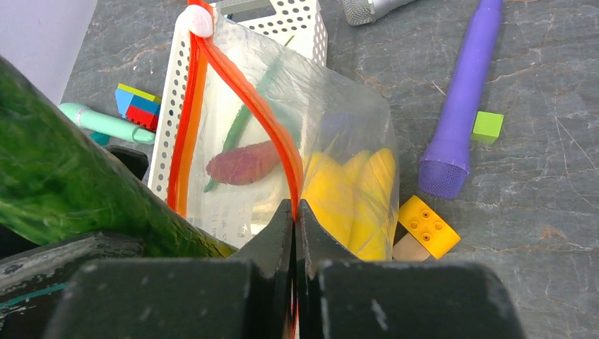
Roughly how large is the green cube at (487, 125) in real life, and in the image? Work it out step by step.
Physical span ≈ 3.0 cm
Endpoints: (484, 142), (490, 113)
Span in the image = √((490 - 484)² + (142 - 113)²) = 30 px
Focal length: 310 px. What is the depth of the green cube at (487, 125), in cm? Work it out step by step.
Depth = focal length × physical span / span in the image = 310 × 3.0 / 30 = 31.0 cm
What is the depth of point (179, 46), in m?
0.42
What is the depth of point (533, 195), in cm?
30.8
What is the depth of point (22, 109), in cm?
6.7
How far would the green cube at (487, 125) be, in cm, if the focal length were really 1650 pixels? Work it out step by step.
Depth = focal length × physical span / span in the image = 1650 × 3.0 / 30 = 165.0 cm
